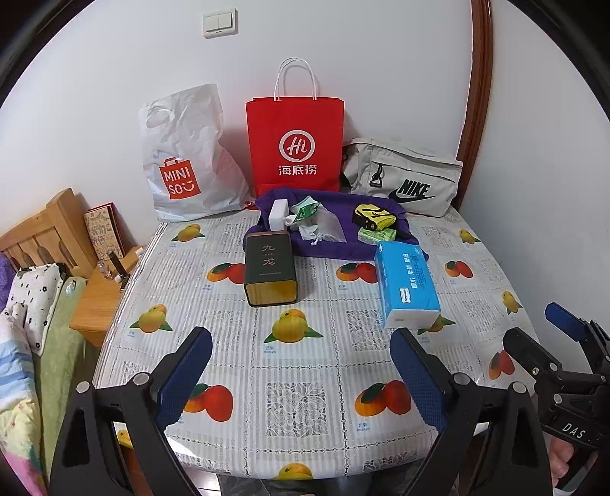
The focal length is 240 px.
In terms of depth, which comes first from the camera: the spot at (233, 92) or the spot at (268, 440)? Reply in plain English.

Looks like the spot at (268, 440).

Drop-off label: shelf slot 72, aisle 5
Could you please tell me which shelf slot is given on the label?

Shelf slot 72

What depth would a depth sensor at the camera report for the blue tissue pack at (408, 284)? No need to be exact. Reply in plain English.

Around 34 centimetres.

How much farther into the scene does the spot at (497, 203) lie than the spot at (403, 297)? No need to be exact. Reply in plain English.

It's 23 centimetres deeper.

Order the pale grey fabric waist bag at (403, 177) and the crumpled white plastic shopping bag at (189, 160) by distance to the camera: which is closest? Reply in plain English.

That's the crumpled white plastic shopping bag.

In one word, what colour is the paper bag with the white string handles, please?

Red

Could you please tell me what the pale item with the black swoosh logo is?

It is a Nike bag.

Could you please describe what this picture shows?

A gripper reaches towards a table with a fruit-patterned cloth, holding shopping bags, a purple container and some boxes, with a bed off to the left.

